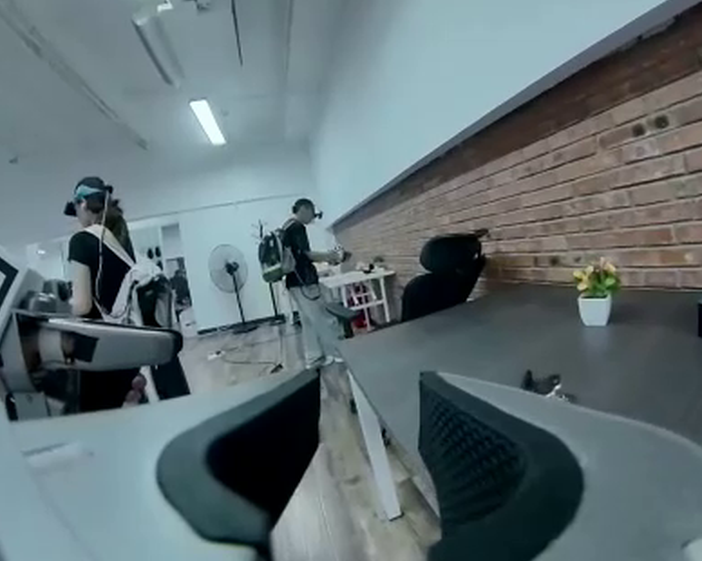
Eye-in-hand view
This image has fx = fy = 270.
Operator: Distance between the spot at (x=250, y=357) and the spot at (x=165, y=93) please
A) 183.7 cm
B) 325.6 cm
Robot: B)
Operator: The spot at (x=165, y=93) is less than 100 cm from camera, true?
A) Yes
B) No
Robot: B)
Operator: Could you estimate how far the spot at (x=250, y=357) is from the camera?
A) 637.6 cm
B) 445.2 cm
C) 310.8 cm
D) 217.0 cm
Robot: C)
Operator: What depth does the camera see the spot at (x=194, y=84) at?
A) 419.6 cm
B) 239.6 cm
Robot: B)
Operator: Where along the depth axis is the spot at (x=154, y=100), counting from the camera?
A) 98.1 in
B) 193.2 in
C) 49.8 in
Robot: A)
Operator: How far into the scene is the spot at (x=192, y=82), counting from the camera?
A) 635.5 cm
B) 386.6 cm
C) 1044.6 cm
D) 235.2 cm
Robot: D)
